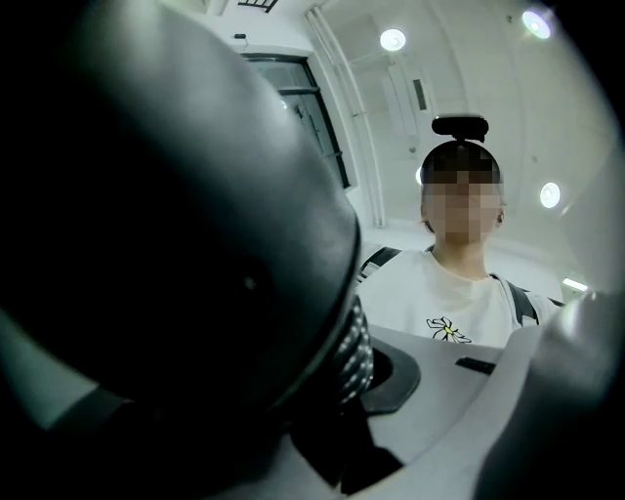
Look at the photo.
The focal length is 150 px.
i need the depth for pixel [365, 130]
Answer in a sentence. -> That's 2.84 m.
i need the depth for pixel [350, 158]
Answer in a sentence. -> That's 3.32 m.
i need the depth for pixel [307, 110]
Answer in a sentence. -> That's 2.62 m.
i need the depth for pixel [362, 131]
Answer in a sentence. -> That's 2.90 m.
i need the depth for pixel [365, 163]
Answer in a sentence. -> That's 3.42 m.
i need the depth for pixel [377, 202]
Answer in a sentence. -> That's 3.84 m.
